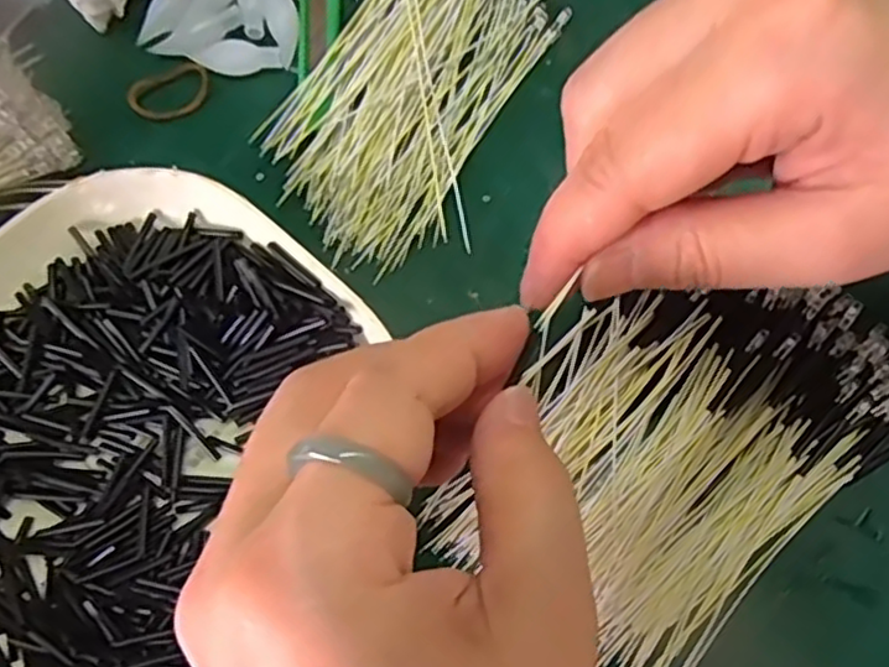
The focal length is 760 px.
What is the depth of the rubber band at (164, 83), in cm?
25.2
